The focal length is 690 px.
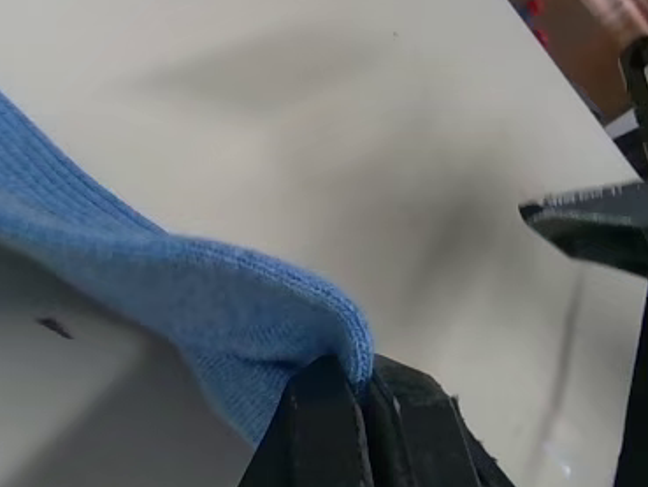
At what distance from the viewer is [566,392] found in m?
0.281

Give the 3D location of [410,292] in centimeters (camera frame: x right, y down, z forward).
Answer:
(2.9, 1.7, 23.7)

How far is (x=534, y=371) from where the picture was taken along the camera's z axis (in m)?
0.271

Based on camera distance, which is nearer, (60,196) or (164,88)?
(60,196)

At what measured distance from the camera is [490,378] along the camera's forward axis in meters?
0.246

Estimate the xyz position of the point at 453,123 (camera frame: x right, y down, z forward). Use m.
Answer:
(0.063, -0.058, 0.347)

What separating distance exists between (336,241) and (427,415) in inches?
5.89

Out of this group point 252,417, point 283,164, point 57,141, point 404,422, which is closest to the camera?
point 404,422

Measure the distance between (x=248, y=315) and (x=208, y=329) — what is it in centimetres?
1.1

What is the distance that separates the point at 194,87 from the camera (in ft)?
0.697

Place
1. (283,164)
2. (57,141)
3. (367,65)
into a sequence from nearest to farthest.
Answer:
(57,141), (283,164), (367,65)

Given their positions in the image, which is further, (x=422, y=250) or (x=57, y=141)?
(x=422, y=250)

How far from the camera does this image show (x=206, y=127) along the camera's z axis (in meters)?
0.206

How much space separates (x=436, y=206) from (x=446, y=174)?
0.028m

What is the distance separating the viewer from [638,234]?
0.128 metres

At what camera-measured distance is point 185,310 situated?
9.5 cm

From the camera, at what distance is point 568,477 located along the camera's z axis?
248 millimetres

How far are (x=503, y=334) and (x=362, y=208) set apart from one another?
7.7 cm

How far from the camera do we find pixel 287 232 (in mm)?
206

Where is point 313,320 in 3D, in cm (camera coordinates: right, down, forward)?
(-0.1, 1.0, 8.5)

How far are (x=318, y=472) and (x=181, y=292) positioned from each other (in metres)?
0.036

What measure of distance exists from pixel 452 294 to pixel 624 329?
16.1 centimetres

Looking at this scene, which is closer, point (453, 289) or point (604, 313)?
point (453, 289)
